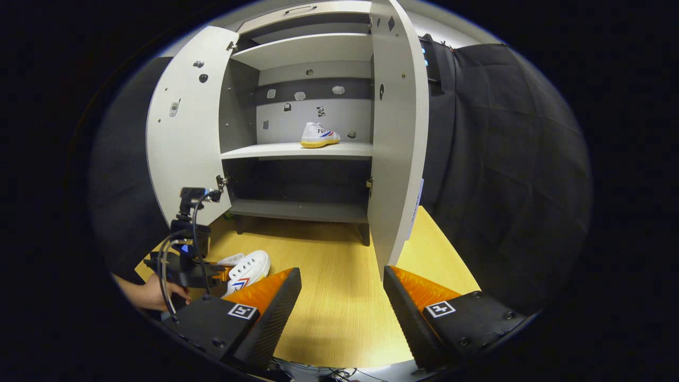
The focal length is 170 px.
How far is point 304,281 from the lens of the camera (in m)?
0.397

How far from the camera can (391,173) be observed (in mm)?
259

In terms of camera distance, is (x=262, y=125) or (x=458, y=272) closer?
(x=458, y=272)

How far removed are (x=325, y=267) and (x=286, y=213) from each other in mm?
218

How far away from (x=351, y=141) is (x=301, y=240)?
475 millimetres

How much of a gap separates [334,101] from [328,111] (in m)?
0.054

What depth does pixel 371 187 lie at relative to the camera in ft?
1.436

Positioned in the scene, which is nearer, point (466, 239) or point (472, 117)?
point (472, 117)

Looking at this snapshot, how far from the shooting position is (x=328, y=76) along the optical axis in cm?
53.2

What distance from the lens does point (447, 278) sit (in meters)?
0.379

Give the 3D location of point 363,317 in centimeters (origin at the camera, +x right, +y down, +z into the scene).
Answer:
(5.2, 31.9, 29.3)

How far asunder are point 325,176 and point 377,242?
49.9 cm

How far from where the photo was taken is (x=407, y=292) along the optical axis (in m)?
0.090

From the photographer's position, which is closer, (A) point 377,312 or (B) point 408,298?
(B) point 408,298

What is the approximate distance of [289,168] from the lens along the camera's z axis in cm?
75.6

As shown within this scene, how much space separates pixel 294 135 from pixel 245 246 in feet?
1.756

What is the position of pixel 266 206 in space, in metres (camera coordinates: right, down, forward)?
(-0.250, 0.043, 0.530)

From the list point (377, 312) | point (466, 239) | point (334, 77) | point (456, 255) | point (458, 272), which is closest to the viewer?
point (377, 312)

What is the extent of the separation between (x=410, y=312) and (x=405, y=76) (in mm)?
265

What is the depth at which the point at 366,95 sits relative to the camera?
566 mm

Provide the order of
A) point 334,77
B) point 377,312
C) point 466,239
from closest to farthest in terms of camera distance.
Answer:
point 377,312, point 334,77, point 466,239

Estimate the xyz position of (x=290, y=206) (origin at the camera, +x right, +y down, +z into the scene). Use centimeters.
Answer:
(-16.2, 4.2, 53.7)

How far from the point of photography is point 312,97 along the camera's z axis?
580mm
